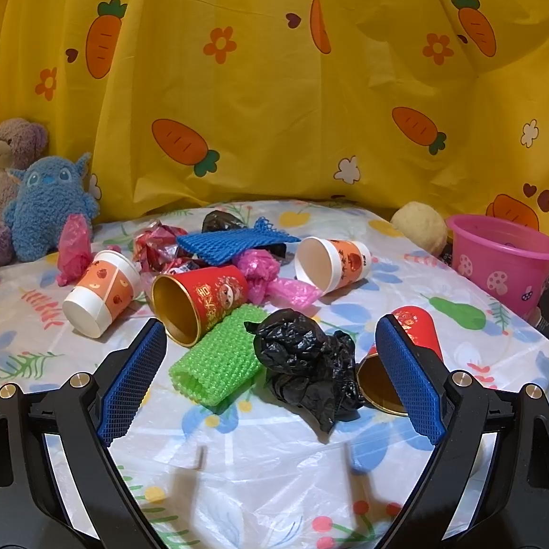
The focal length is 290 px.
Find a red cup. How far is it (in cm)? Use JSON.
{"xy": [192, 301], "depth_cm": 23.8}
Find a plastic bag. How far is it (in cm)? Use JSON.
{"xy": [310, 365], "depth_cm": 18.7}
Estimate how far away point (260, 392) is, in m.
0.216
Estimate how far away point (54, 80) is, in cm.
44.5
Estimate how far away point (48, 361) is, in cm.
21.0
